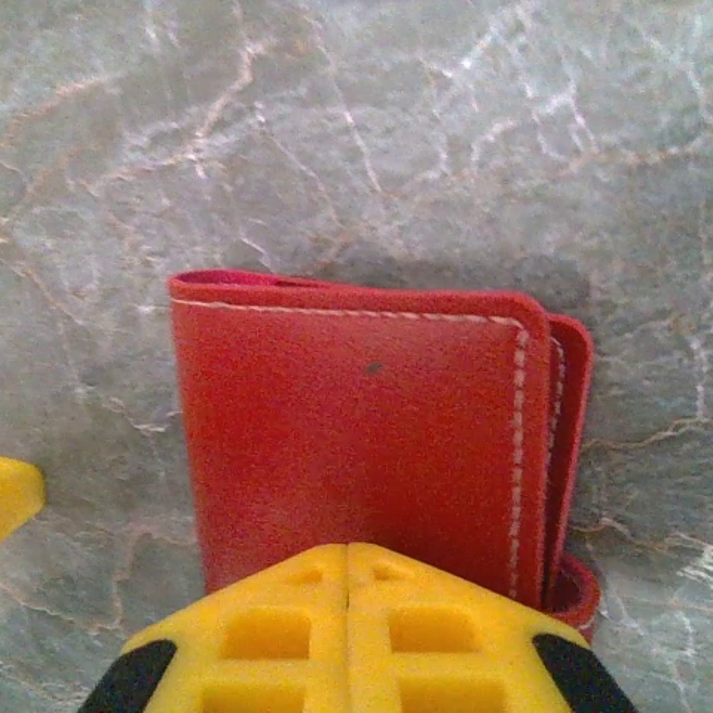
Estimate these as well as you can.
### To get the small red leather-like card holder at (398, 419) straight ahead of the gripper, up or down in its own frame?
up

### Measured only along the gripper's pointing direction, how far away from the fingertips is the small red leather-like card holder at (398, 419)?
0.006 m

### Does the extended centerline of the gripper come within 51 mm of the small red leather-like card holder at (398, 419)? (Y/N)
Y

